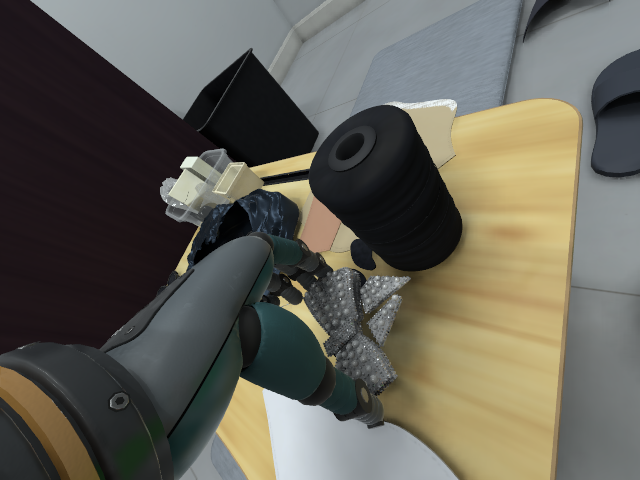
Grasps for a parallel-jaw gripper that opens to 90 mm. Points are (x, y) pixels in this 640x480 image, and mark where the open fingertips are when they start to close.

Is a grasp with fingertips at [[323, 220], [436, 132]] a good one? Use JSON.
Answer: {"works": true}

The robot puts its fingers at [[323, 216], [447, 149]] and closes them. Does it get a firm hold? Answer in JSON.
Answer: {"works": true}

